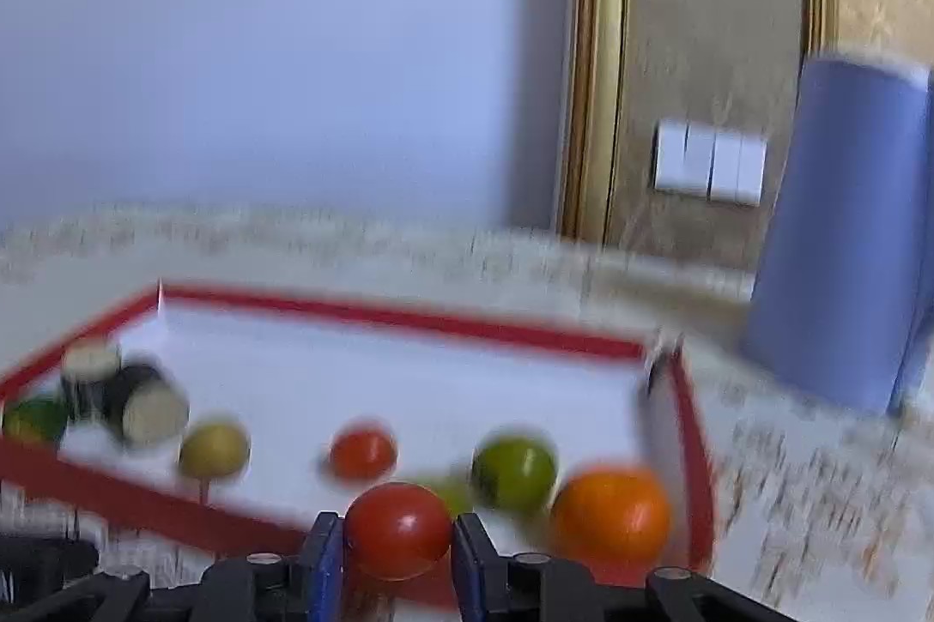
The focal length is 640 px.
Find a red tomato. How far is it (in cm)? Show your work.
Pixel: (400, 529)
Edges: (399, 482), (399, 583)
Size in pixels = 583 - 482 = 101 px
Actual size ≈ 2.2 cm
Depth = focal length · actual size / size in pixels = 640 · 2.2 / 101 = 13.9 cm
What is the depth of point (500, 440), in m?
0.249
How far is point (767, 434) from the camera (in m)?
0.315
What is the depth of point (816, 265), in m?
0.338
